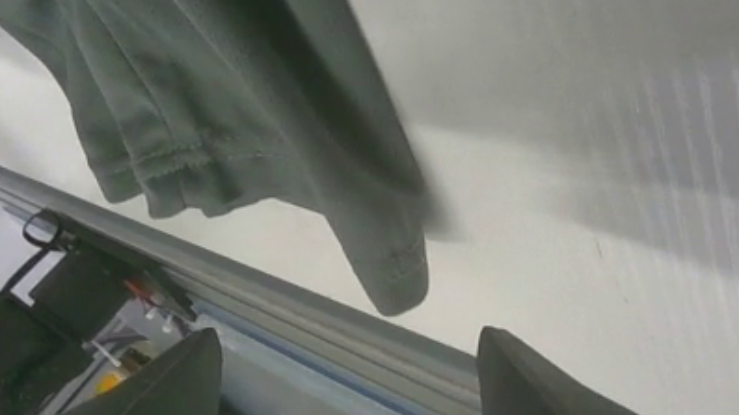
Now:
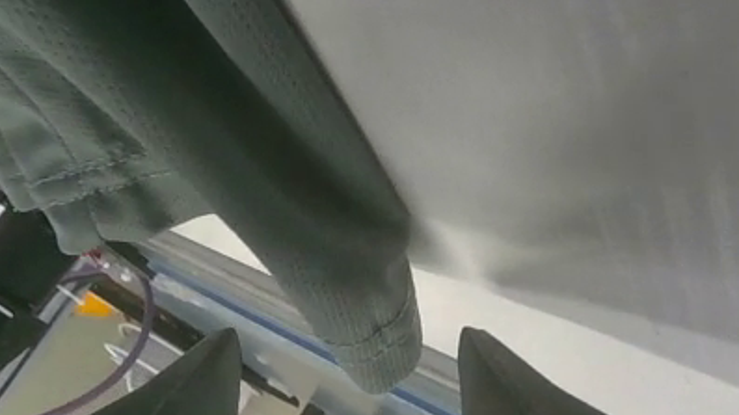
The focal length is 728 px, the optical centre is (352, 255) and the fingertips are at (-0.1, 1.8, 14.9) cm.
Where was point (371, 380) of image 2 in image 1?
[386, 298]
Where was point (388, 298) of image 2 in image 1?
[402, 232]
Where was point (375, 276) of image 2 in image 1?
[394, 212]
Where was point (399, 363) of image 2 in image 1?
[409, 290]
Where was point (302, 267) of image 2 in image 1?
[341, 200]
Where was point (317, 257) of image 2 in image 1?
[353, 192]
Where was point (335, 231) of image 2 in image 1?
[368, 173]
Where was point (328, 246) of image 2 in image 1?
[362, 183]
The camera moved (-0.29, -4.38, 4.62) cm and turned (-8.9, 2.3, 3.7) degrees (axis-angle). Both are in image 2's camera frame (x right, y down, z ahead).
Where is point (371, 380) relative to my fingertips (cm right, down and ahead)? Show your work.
In image 1: (386, 298)
Lens distortion: small
Corrected for the turn = (386, 298) rotated by (8.9, -2.3, -3.7) degrees = (356, 183)
Disparity in y = 183 - 380 = -197 px
Pixels from centre = 183 - 255 = -72 px
Depth = (focal length * move down - pixels from centre * move ahead) / disparity = (728 * (-4.38) - (-72) * 4.62) / (-197) = (-3188.64 - (-332.64)) / (-197) = -2856 / (-197) = 14.5 cm
Right of the camera = (x - centre x) * depth / focal length = (371 - 352) * 14.5 / 728 = 0.4 cm
Down from the camera = (y - centre y) * depth / focal length = (380 - 255) * 14.5 / 728 = 2.5 cm
Offset = (right, down, depth) - fingertips = (0.4, 2.5, 14.5) - (-0.1, 1.8, 14.9) = (0.5, 0.7, -0.4) cm
Between the fingers? yes
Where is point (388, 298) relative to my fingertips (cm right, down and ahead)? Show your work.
In image 1: (402, 232)
Lens distortion: small
Corrected for the turn = (402, 232) rotated by (8.9, -2.3, -3.7) degrees = (368, 115)
Disparity in y = 115 - 298 = -183 px
Pixels from centre = 115 - 255 = -140 px
Depth = (focal length * move down - pixels from centre * move ahead) / disparity = (728 * (-4.38) - (-140) * 4.62) / (-183) = (-3188.64 - (-646.8)) / (-183) = -2541.84 / (-183) = 13.9 cm
Right of the camera = (x - centre x) * depth / focal length = (388 - 352) * 13.9 / 728 = 0.7 cm
Down from the camera = (y - centre y) * depth / focal length = (298 - 255) * 13.9 / 728 = 0.8 cm
Offset = (right, down, depth) - fingertips = (0.7, 0.8, 13.9) - (-0.1, 1.8, 14.9) = (0.8, -1.0, -1.0) cm
Between the fingers? maybe
